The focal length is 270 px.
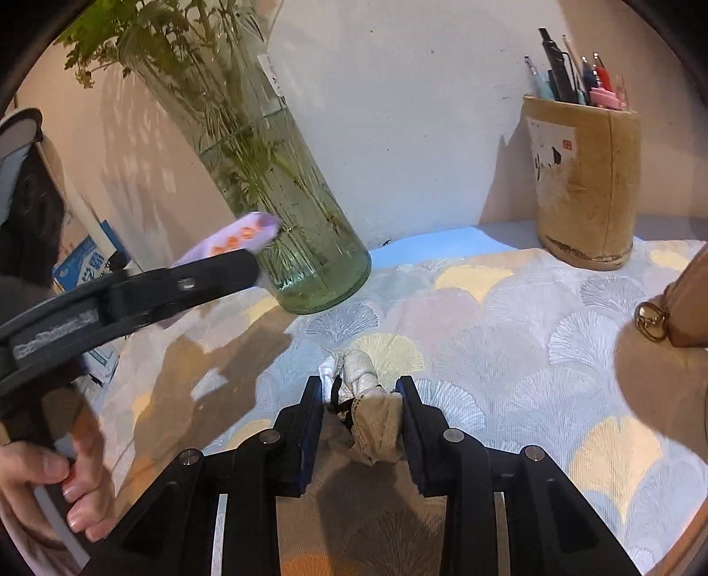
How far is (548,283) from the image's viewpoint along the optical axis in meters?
0.14

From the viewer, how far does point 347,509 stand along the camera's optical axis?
106mm

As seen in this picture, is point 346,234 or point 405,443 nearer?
point 405,443

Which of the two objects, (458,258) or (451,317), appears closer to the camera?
(451,317)

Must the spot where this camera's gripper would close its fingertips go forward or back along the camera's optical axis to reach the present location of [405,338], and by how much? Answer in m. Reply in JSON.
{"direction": "forward", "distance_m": 0.031}

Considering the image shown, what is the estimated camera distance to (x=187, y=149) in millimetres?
217

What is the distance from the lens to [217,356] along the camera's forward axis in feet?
0.68

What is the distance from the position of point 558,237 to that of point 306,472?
8.25 inches

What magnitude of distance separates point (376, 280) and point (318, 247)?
0.05 m

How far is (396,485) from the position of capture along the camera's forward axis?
0.352 feet

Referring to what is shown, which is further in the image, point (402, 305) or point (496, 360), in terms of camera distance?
point (402, 305)

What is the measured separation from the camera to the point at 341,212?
0.22m

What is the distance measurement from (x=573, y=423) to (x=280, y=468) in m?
0.12

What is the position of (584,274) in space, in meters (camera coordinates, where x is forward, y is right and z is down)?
(0.136, 0.155, -0.023)

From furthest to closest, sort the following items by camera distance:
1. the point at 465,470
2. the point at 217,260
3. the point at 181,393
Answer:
1. the point at 181,393
2. the point at 217,260
3. the point at 465,470

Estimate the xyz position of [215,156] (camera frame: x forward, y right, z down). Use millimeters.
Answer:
(156, -100, -109)

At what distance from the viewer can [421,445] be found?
77mm

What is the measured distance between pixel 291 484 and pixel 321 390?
0.180 ft

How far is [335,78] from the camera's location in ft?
0.51

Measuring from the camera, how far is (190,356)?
22.0 centimetres

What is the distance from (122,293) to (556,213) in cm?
24.1

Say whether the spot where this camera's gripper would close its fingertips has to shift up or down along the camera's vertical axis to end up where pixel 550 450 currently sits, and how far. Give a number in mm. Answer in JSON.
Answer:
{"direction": "down", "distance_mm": 23}

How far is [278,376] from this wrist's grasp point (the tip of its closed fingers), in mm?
68

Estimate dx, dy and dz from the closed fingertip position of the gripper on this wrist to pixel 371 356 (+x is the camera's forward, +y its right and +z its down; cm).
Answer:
(2.9, 0.8, -0.9)

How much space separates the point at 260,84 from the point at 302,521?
0.901ft

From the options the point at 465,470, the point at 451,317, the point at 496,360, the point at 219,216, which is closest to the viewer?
the point at 465,470

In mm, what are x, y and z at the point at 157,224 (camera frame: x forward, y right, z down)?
(292, -273, -116)
